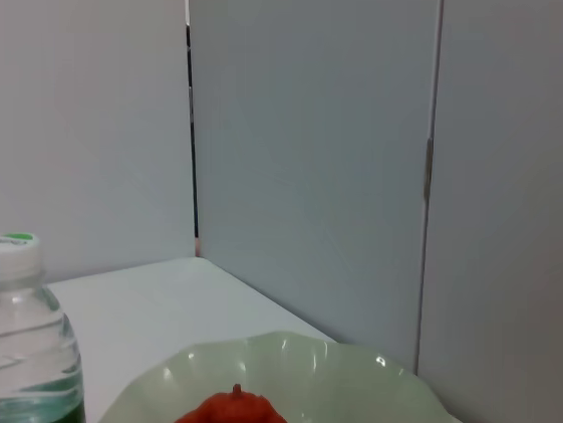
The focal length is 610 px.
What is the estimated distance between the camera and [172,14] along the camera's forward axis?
2.437 ft

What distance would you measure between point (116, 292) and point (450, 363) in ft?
1.321

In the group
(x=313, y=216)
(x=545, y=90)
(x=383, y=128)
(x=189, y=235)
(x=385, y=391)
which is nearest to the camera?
(x=545, y=90)

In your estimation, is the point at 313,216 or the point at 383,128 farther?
the point at 313,216

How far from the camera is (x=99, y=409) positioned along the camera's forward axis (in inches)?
19.24

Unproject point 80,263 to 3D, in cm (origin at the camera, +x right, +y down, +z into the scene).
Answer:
(-25.0, 6.5, 76.9)

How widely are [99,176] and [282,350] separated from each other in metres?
0.381

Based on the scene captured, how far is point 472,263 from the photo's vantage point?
440mm

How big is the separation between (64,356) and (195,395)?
0.129 metres

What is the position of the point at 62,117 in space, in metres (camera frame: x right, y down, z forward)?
(-0.251, -0.109, 0.712)

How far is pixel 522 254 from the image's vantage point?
40.3 cm

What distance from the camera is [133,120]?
2.466 feet

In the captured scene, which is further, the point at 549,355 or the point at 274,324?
the point at 274,324

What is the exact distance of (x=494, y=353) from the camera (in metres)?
0.436

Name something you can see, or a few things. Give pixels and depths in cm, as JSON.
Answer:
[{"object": "bottle", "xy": [21, 372], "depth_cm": 32.6}, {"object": "plate", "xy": [372, 381], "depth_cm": 43.8}]

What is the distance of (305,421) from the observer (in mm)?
453

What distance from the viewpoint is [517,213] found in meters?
0.401

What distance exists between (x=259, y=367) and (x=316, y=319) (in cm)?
16.3
